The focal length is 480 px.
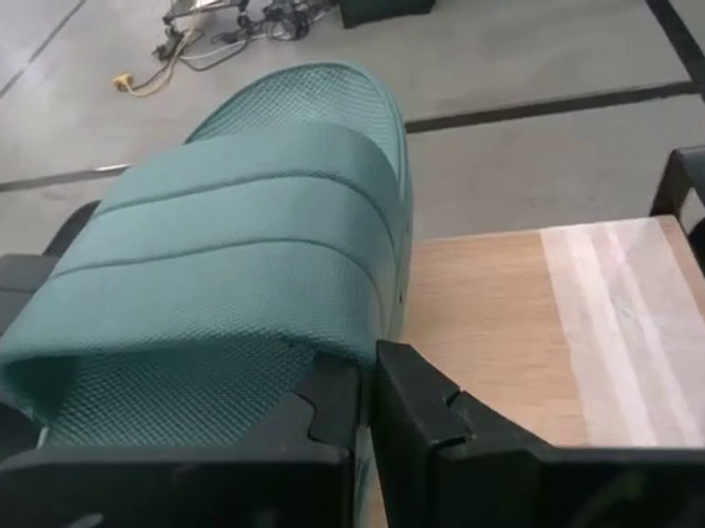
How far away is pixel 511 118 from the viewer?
176.4 centimetres

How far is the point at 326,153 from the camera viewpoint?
129mm

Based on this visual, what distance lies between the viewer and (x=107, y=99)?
8.284 ft

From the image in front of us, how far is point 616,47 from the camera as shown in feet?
6.221

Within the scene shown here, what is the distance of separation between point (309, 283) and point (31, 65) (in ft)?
12.868

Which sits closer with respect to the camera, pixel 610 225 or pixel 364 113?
pixel 364 113

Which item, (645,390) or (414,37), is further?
(414,37)

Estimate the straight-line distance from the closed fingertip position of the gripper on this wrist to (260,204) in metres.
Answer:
0.043

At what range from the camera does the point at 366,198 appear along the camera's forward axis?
12.6 centimetres

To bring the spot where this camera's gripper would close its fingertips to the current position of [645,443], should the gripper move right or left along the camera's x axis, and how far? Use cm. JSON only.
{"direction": "right", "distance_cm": 8.5}

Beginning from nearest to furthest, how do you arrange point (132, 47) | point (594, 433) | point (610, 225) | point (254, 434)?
point (254, 434), point (594, 433), point (610, 225), point (132, 47)

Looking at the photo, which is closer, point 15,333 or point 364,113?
point 15,333

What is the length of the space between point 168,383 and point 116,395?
1.5 centimetres

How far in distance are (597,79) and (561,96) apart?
14.3 cm

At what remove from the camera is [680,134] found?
1.553m

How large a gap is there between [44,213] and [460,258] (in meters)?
2.274

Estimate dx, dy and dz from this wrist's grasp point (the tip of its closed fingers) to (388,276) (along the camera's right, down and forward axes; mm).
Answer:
(7, -16, 14)

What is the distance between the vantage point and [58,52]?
10.171ft

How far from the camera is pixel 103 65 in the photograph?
110.46 inches

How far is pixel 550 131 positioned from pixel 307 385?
70.92 inches

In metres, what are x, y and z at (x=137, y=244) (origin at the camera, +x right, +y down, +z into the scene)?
(-0.056, -0.005, 0.119)

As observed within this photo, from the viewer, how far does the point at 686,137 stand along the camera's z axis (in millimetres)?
1539

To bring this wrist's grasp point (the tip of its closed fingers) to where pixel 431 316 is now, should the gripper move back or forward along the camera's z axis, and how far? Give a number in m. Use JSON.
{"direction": "forward", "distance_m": 0.083}

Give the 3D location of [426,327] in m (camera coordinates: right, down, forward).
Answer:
(0.028, 0.025, 0.190)

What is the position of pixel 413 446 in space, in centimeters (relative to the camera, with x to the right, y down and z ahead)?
(0.8, 2.6, 6.8)

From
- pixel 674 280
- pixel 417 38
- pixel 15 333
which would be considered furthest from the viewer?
pixel 417 38

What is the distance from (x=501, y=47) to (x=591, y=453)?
2299mm
